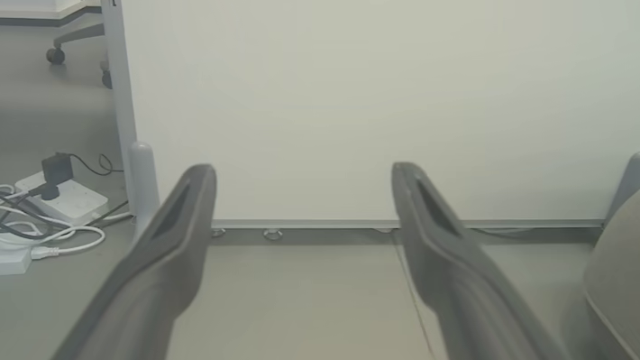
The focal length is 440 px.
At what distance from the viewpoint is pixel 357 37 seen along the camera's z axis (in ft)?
2.250

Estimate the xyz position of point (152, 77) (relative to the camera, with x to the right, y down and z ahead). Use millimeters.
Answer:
(-268, -166, 688)

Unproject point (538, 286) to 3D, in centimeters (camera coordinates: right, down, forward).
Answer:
(43.0, 20.8, 87.7)

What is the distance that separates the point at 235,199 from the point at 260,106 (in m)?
0.197

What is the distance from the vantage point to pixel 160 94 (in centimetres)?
70.5

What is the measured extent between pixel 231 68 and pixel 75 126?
35.47 inches

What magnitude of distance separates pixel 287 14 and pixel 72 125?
1013 millimetres

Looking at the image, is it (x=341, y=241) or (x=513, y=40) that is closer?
(x=513, y=40)

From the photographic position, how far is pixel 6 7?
2.318 m

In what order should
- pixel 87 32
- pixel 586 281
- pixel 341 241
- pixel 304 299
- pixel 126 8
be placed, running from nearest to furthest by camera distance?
pixel 126 8
pixel 586 281
pixel 304 299
pixel 341 241
pixel 87 32

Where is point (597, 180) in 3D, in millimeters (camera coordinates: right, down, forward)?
(565, 0, 891)

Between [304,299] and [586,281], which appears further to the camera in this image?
[304,299]

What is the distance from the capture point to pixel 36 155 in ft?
3.874

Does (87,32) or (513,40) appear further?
(87,32)

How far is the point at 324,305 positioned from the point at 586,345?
17.71 inches

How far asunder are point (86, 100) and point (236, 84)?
1.080m

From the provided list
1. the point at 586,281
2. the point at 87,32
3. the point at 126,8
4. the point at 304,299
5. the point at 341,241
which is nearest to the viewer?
the point at 126,8

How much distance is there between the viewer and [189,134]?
2.458ft

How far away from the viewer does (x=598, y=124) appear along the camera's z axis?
82.0 cm

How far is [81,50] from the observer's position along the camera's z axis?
6.631ft

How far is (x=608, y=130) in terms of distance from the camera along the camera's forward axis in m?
0.829

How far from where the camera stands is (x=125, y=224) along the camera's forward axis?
951mm

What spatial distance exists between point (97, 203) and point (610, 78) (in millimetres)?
1064
